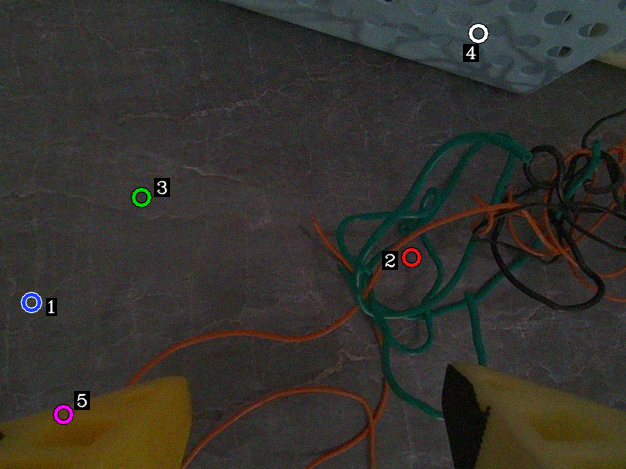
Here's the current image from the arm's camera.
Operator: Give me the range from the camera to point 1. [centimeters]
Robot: It's 15.1 cm away.
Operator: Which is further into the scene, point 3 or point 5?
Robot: It would be point 3.
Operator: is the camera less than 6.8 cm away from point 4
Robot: No
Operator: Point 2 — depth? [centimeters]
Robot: Around 18.1 cm.
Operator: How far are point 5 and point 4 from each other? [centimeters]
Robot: Around 18.0 cm.
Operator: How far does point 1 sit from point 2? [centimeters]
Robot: Roughly 15.6 cm in a straight line.
